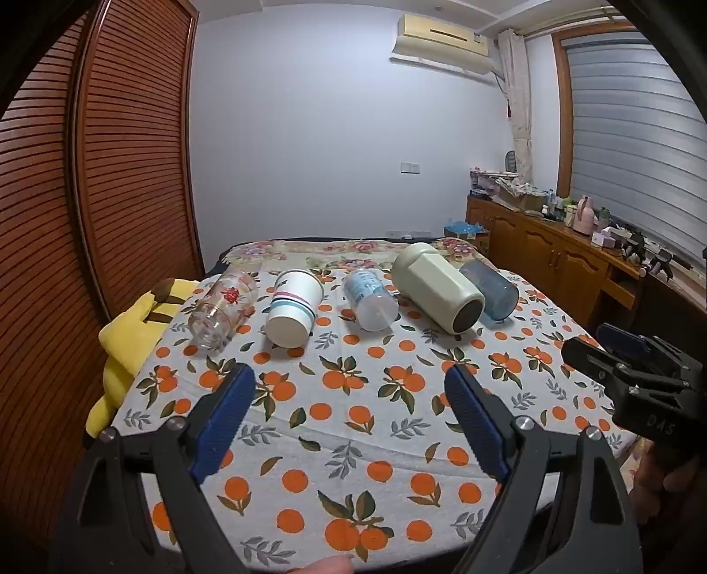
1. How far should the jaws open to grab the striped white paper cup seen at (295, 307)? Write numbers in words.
six centimetres
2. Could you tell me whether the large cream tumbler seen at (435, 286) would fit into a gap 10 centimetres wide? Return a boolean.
true
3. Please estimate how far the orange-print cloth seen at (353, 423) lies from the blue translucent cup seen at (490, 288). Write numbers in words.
twenty-eight centimetres
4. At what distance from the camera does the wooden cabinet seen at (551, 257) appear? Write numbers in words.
one hundred thirty-two centimetres
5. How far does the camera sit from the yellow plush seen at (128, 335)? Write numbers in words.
forty centimetres
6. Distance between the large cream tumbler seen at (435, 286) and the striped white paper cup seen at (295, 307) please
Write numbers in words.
eighteen centimetres
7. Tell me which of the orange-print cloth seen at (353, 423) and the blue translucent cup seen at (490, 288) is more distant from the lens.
the blue translucent cup
